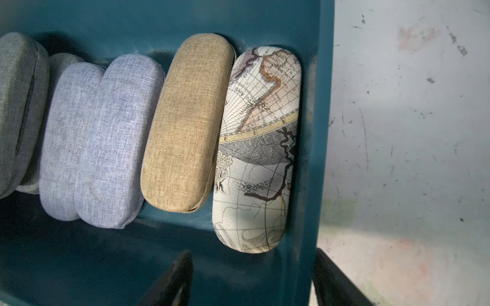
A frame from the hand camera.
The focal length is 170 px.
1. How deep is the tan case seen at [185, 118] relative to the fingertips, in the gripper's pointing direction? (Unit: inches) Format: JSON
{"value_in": 3.1}
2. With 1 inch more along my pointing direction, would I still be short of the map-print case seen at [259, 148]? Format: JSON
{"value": true}
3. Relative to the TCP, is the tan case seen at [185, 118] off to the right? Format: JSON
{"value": false}
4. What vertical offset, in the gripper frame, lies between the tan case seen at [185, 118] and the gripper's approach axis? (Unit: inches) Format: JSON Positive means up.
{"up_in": 2.0}
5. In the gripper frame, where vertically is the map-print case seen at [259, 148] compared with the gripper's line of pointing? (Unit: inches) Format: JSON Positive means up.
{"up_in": 1.4}
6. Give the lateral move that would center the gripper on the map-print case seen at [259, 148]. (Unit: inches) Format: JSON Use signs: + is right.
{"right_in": 0.4}
